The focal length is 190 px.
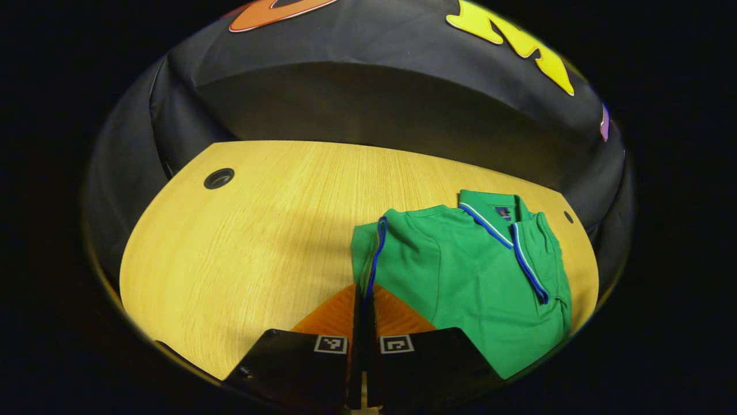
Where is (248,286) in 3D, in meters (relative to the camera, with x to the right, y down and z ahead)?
(-0.110, 0.078, 0.132)

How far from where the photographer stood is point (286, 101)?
22.3cm

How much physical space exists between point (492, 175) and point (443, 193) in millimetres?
173

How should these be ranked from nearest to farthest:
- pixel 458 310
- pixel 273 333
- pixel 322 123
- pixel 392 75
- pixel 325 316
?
pixel 273 333 < pixel 325 316 < pixel 458 310 < pixel 392 75 < pixel 322 123

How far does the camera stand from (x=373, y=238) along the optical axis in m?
0.18

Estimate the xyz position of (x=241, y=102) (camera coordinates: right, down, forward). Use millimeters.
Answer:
(-217, -214, 208)

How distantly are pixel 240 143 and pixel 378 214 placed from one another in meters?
0.32

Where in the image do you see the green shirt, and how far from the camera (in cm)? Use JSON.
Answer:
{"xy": [472, 276], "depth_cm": 16.1}

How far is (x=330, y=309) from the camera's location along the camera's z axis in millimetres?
103

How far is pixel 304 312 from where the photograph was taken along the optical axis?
12.8 centimetres

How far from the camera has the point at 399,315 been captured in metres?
0.10

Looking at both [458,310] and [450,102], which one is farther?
[450,102]

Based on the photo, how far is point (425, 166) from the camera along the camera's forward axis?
11.38 inches

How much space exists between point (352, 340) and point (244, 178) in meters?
0.26

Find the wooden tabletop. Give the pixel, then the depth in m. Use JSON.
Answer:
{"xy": [259, 230], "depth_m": 0.169}

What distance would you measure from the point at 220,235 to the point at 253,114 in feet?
0.78

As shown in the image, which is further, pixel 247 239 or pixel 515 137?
pixel 515 137

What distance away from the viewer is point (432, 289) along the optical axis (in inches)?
5.86

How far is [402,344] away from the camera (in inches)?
2.34
